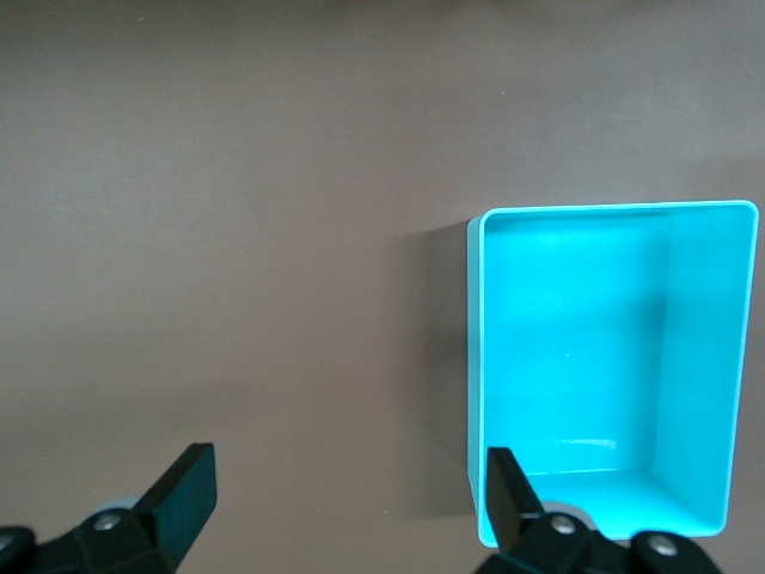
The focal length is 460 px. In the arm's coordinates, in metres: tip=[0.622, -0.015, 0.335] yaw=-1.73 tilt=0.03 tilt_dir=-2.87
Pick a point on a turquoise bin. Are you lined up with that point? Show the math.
Turquoise bin: pixel (610, 310)
Where the gripper would land: (368, 300)
Offset right in the image ≈ 0.264 m
Offset up in the image ≈ -0.014 m
Image right, in the arm's axes = (cos(yaw), sin(yaw)) = (cos(-1.73), sin(-1.73)) = (-0.159, -0.987)
Image up, in the arm's axes = (-sin(yaw), cos(yaw)) = (0.987, -0.159)
Move = offset right * image right + offset up * image up = 0.264 * (-0.159, -0.987) + (-0.014) * (0.987, -0.159) = (-0.056, -0.258) m
Goal = tip + move = (0.622, -0.015) + (-0.056, -0.258) = (0.566, -0.273) m
Distance to move = sqrt((-0.056)^2 + (-0.258)^2) = 0.264 m
Lined up (within 0.02 m)? 0.264 >= 0.02, so no
